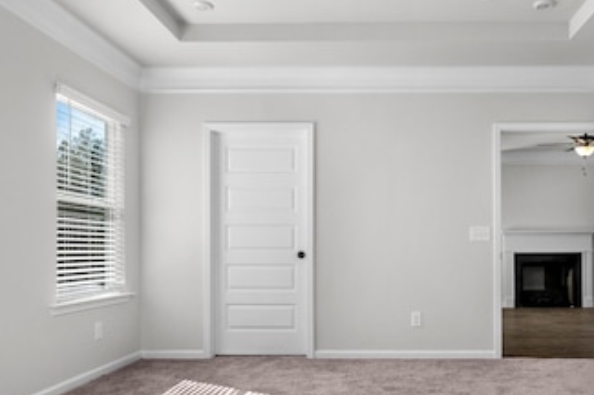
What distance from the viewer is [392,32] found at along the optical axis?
410cm

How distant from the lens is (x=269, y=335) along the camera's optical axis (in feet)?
15.3

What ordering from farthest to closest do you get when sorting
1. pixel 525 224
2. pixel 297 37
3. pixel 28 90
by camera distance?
pixel 525 224
pixel 297 37
pixel 28 90

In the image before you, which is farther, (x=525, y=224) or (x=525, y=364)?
(x=525, y=224)

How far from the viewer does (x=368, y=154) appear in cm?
461

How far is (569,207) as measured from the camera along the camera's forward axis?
8204mm

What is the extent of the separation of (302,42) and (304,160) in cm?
99

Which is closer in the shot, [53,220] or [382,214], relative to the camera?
[53,220]

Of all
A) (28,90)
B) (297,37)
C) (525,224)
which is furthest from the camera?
(525,224)

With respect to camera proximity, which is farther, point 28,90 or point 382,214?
point 382,214

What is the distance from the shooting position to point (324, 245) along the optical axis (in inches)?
181

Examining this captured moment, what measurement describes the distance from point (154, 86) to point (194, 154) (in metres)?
0.68

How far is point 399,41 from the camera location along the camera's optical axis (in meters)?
4.07

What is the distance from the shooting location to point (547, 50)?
13.2 feet

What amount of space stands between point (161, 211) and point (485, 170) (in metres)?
2.83

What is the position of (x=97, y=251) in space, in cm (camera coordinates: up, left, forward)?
(-44, 149, 432)

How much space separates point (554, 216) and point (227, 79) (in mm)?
6042

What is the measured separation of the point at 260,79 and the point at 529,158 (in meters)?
5.42

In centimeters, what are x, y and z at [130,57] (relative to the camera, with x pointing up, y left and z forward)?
(111, 130, 471)

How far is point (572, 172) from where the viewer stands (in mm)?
8286

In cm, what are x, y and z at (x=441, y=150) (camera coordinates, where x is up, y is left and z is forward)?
(40, -127, 452)

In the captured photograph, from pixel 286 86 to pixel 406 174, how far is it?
1292mm

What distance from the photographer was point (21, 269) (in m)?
3.38
